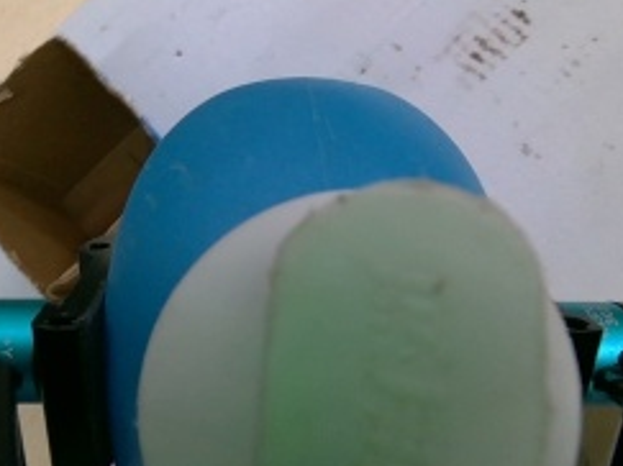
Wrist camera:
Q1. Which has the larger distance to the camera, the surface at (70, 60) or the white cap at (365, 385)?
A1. The surface at (70, 60)

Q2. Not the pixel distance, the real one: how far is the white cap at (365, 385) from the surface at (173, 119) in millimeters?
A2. Roughly 422 millimeters

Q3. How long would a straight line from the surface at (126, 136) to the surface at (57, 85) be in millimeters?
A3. Roughly 123 millimeters

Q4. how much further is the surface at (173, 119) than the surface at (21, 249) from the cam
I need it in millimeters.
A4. Roughly 167 millimeters

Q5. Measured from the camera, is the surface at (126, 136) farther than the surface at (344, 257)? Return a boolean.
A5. True

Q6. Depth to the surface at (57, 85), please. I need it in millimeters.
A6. Roughly 318 millimeters

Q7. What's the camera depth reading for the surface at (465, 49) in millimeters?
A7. Roughly 453 millimeters

